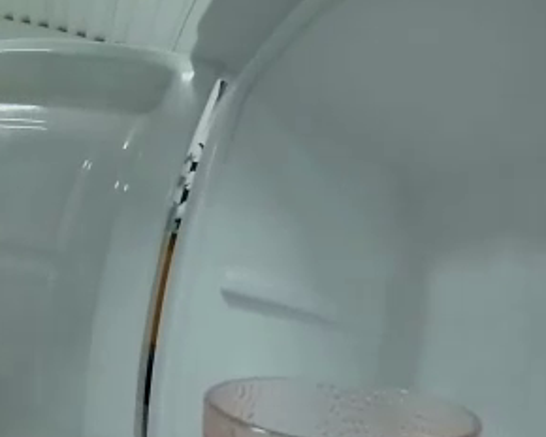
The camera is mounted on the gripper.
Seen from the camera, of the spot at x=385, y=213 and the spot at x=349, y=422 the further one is the spot at x=385, y=213.
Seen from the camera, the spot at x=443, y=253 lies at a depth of 193 millimetres.
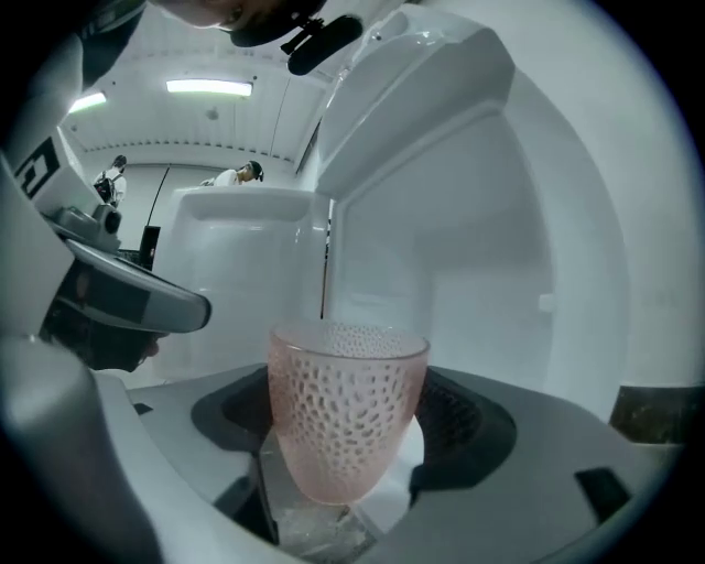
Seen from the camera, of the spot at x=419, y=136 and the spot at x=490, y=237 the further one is the spot at x=490, y=237.
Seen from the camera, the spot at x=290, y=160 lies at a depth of 2757 millimetres.
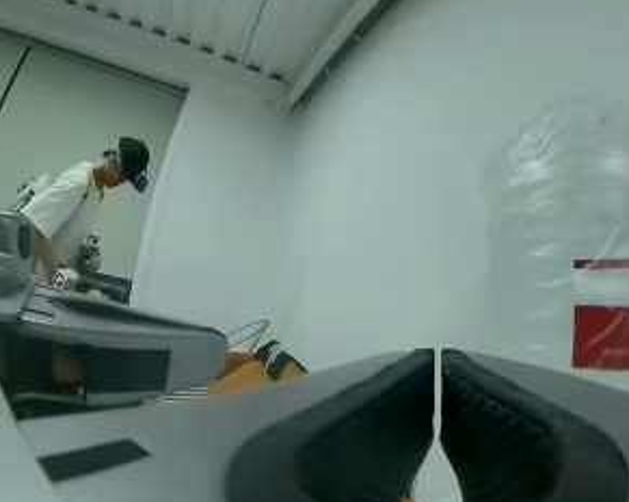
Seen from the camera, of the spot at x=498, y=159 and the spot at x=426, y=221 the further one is the spot at x=426, y=221.
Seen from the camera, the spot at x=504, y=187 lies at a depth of 320 millimetres.
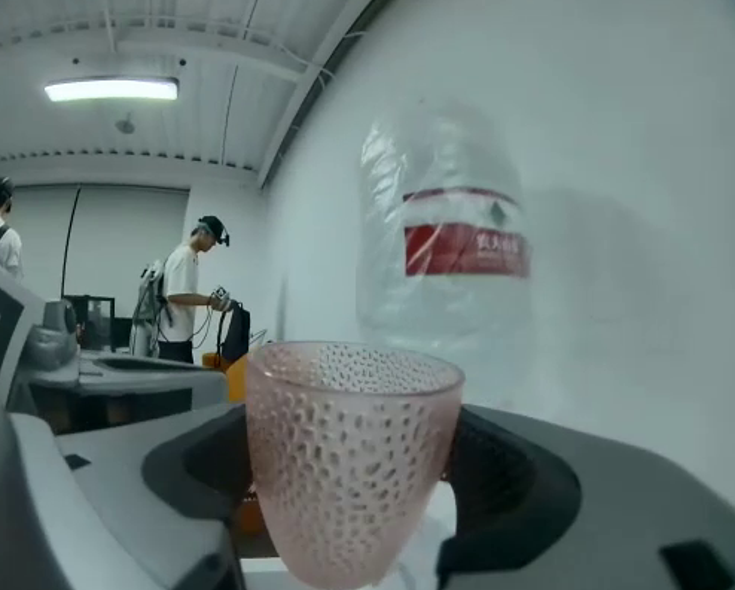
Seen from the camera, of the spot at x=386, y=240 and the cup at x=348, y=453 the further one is the spot at x=386, y=240.
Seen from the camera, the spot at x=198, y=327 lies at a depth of 2295 millimetres.
